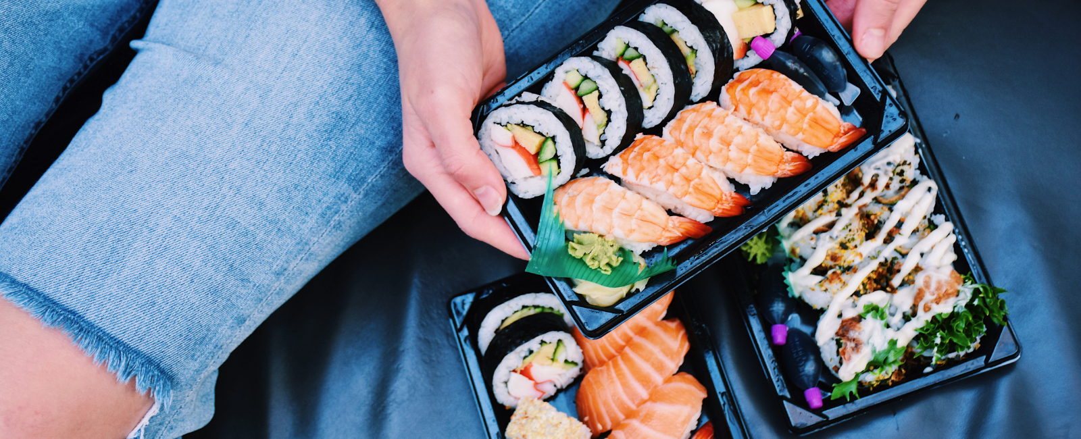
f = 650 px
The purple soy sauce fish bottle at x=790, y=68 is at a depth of 362 mm.
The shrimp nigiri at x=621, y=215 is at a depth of 336 mm.
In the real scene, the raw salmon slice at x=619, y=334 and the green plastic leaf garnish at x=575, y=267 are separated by 104 mm, point to point.
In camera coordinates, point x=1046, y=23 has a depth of 473 mm.
